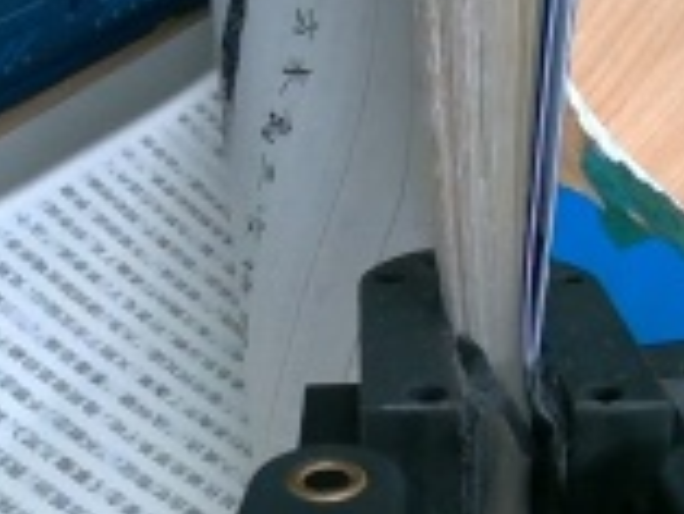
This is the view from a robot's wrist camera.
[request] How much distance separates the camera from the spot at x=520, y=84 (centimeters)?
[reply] 9.3 cm
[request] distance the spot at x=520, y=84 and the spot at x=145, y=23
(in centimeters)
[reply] 21.7 cm
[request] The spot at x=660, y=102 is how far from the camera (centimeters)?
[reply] 38.2 cm
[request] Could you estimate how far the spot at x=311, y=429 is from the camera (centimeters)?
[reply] 9.2 cm
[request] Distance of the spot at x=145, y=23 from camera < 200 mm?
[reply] no
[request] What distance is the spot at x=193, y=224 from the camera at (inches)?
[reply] 10.1 in
